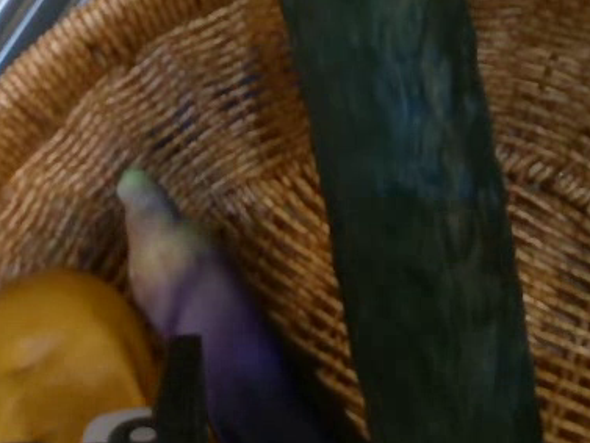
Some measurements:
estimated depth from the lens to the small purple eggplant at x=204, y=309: 25.8 cm
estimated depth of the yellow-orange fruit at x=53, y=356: 23.4 cm
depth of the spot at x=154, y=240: 26.0 cm
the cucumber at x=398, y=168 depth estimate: 18.8 cm
